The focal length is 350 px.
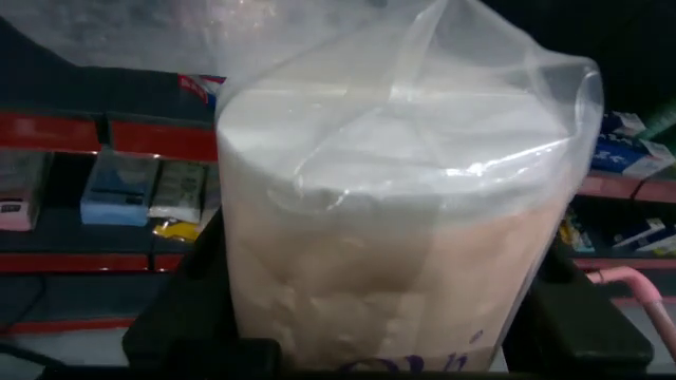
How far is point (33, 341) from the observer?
981 mm

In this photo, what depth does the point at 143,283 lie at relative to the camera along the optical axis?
40.70 inches

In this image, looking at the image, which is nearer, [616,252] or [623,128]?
[623,128]

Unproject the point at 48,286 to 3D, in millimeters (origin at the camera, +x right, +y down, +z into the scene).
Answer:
(-785, 270, 970)

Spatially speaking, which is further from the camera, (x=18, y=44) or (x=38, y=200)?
(x=38, y=200)

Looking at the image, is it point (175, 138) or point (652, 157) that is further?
point (652, 157)

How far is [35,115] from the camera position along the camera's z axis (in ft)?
1.197

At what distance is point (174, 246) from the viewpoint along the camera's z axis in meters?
0.736

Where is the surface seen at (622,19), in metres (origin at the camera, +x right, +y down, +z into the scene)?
(0.623, -0.365, 0.746)

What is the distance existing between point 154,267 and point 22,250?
0.225m

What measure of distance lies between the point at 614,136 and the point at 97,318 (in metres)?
1.266

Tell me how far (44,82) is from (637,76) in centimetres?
115.5

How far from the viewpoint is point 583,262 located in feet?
3.430

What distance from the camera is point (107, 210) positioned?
0.698m

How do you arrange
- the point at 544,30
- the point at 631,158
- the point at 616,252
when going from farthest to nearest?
1. the point at 616,252
2. the point at 544,30
3. the point at 631,158

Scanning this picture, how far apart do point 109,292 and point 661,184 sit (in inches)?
52.64

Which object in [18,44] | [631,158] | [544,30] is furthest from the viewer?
[544,30]

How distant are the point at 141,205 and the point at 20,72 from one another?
37.3 centimetres

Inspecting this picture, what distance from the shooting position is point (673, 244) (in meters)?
1.118

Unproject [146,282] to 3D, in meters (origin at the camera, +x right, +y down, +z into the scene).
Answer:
(-0.549, 0.275, 1.030)

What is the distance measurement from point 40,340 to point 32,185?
0.585m

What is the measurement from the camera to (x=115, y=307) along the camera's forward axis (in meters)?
0.991

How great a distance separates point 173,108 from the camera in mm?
408
